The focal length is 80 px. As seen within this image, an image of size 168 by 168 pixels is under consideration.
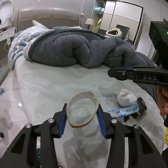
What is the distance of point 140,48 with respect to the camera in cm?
168.2

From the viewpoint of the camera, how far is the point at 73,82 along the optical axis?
0.862 feet

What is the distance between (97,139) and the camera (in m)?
0.141

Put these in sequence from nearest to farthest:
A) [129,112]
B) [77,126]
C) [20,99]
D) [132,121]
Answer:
1. [77,126]
2. [129,112]
3. [132,121]
4. [20,99]

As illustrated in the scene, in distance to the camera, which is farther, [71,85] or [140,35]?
[140,35]

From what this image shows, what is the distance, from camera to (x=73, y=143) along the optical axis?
0.132 meters

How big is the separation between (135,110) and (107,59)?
29.0 centimetres

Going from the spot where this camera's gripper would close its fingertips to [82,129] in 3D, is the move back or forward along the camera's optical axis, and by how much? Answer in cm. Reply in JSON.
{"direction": "forward", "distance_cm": 2.5}

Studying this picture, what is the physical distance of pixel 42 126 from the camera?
0.061 metres

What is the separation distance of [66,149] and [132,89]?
1.082 ft

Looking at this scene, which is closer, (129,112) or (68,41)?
(129,112)

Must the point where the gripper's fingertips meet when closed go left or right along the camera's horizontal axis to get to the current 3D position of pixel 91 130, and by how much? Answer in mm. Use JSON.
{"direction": "right", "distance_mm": 21}

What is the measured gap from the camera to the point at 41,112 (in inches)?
6.91

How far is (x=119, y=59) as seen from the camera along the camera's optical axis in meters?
0.348

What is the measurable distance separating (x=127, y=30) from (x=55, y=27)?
1.622 metres

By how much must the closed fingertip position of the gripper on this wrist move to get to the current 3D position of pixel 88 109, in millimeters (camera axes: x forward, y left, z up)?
(66, -14, -28)

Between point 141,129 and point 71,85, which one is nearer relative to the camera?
point 141,129

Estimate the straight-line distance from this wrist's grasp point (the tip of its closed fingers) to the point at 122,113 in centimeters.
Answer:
9.2

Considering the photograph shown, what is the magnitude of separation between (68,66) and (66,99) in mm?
178

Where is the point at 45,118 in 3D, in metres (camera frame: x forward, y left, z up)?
(0.166, 0.095, -0.084)

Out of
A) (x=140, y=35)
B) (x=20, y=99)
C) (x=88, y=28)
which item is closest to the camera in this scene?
(x=20, y=99)

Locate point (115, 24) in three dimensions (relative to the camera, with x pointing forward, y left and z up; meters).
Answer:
(1.569, -0.862, 1.614)

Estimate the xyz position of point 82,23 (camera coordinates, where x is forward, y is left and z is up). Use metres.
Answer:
(1.702, 0.040, 1.662)

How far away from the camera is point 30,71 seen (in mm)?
278

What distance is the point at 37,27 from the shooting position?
65.6 centimetres

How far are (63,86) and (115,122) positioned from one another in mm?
201

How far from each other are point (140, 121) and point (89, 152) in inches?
7.08
